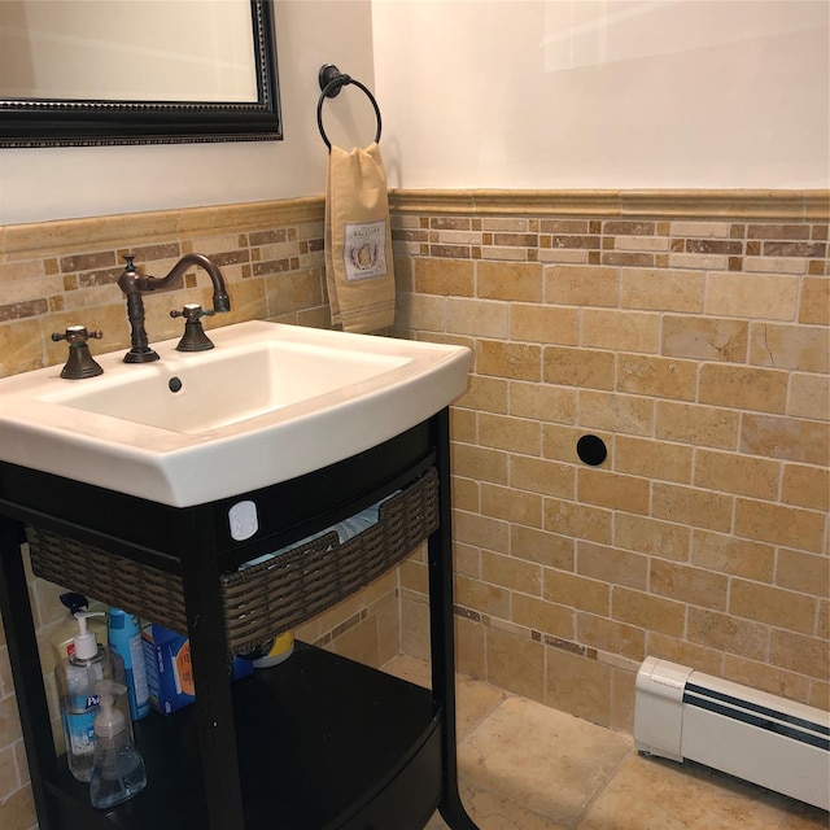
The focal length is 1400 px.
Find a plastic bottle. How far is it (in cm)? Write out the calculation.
Location: (83, 693)
Edges: (75, 777), (91, 611)
Apparent span = sqrt((91 - 75)**2 + (777 - 611)**2) = 167 px
Actual span ~ 26.6 cm
Distance from the camera = focal length * actual span / apparent span = 1400 * 26.6 / 167 = 223.0 cm
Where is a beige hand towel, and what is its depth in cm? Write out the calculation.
Location: (358, 241)
Edges: (354, 149), (362, 331)
Apparent span = sqrt((362 - 354)**2 + (331 - 149)**2) = 182 px
Actual span ~ 34.5 cm
Distance from the camera = focal length * actual span / apparent span = 1400 * 34.5 / 182 = 265.4 cm
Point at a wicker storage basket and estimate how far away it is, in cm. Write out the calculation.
Location: (252, 585)
Edges: (42, 577), (435, 527)
Apparent span = sqrt((435 - 42)**2 + (577 - 527)**2) = 396 px
Actual span ~ 57.0 cm
Distance from the camera = focal length * actual span / apparent span = 1400 * 57.0 / 396 = 201.5 cm
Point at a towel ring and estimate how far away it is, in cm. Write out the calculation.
Location: (333, 90)
Edges: (323, 65), (375, 143)
Apparent span = sqrt((375 - 323)**2 + (143 - 65)**2) = 94 px
Actual span ~ 17.7 cm
Distance from the camera = focal length * actual span / apparent span = 1400 * 17.7 / 94 = 263.6 cm
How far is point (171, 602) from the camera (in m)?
1.946
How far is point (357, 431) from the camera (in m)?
1.974
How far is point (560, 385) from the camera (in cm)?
268.9
